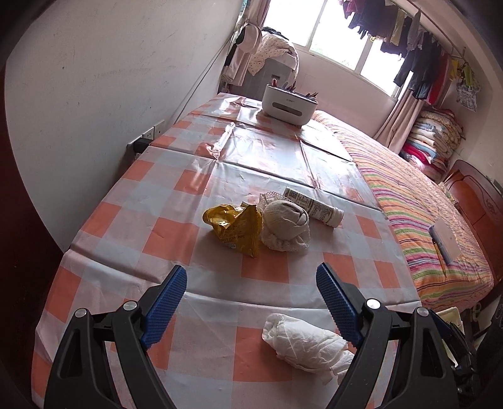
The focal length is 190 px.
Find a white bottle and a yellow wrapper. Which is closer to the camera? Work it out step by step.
White bottle: pixel (322, 212), depth: about 28.7 cm
Yellow wrapper: pixel (236, 225), depth: about 20.3 cm
Compare the depths: 20.3 < 28.7
Closer to the camera: yellow wrapper
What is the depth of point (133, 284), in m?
0.15
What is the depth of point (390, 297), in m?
0.23
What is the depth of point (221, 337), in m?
0.15
